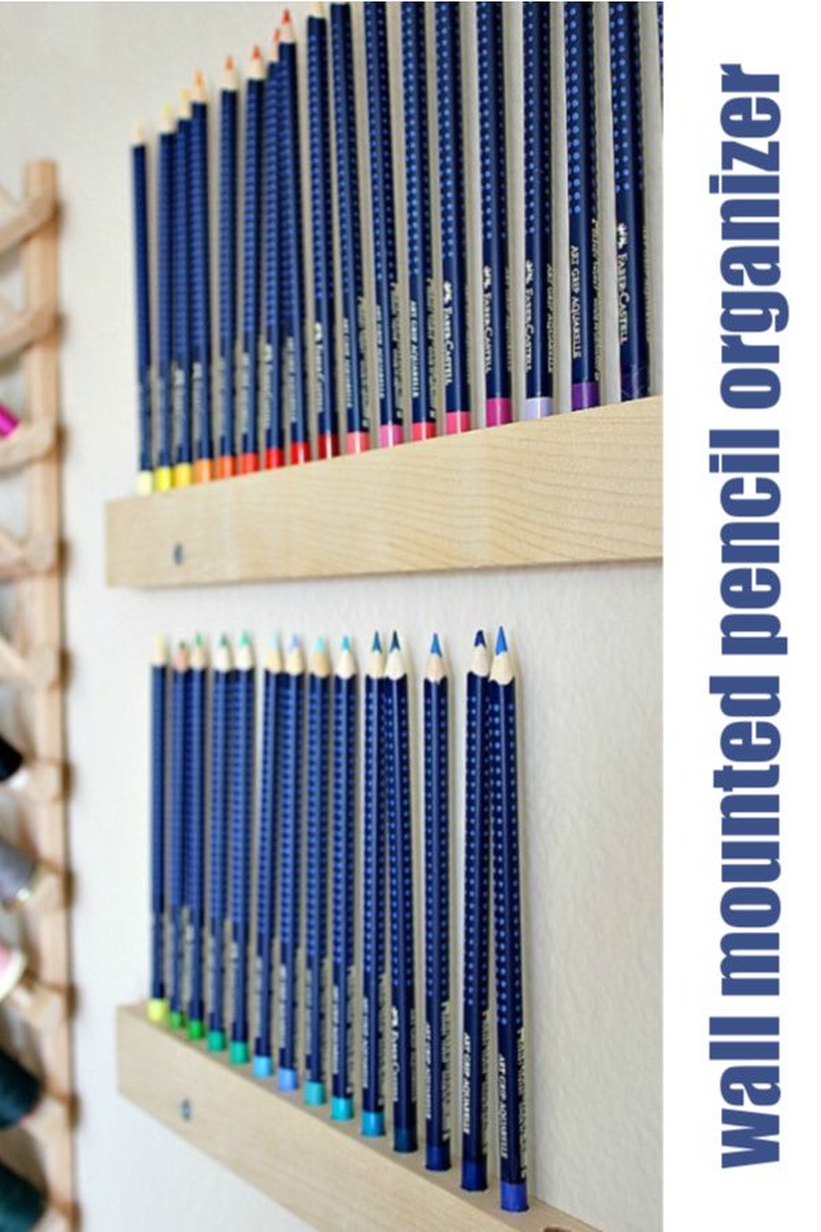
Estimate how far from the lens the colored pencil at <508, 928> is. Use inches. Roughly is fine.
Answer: Around 28 in.
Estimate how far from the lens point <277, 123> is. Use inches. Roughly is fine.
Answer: Around 33 in.
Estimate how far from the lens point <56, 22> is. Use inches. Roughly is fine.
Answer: Around 39 in.
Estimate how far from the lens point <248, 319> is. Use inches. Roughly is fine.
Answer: Around 34 in.
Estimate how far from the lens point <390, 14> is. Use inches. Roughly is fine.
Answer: Around 31 in.
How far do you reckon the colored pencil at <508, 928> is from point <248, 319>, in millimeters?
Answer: Around 272 mm.
